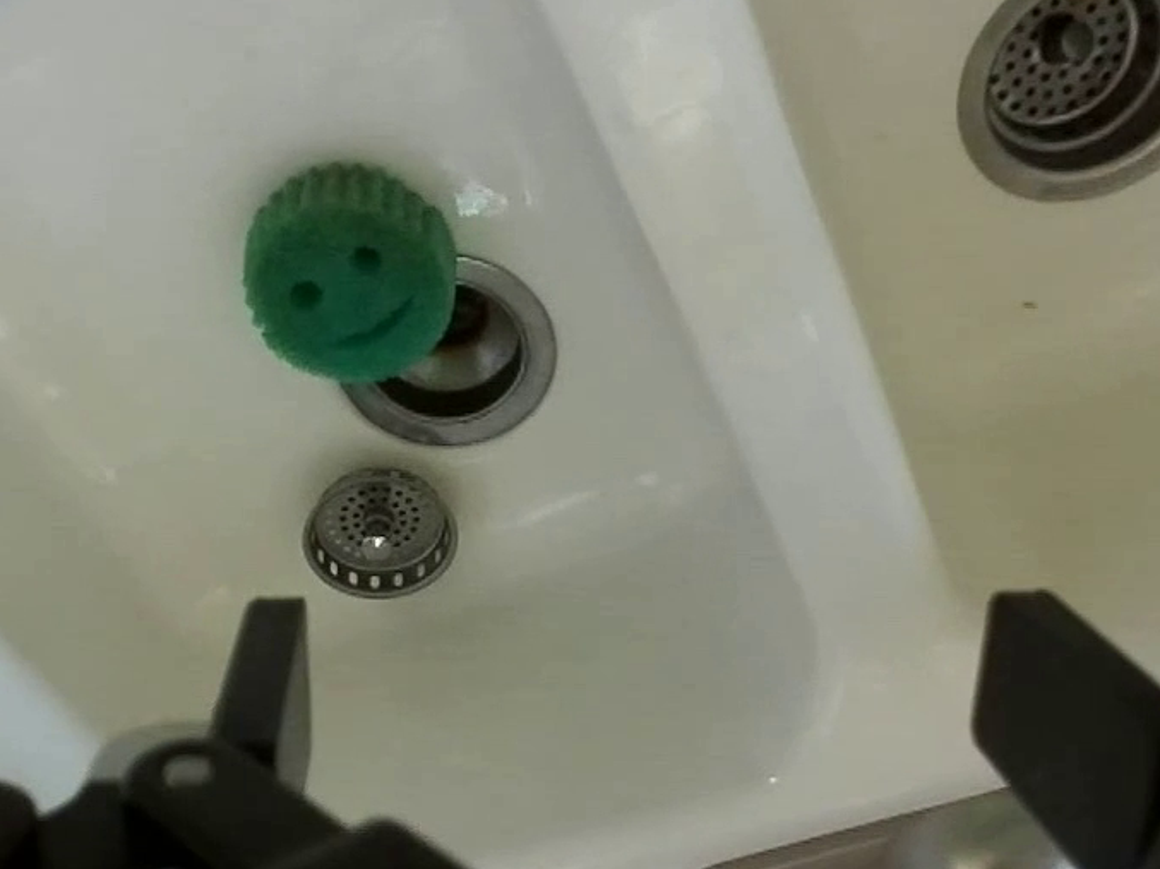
[request] To grab the green smiling sponge at (346,283), should the gripper move toward the left or right side of the image?
[reply] Left.
[request] If the photo were mistakenly rotated 180 degrees and then flipped top-to-bottom, which side of centre would the green smiling sponge at (346,283) be on, right or left?
[reply] Right.
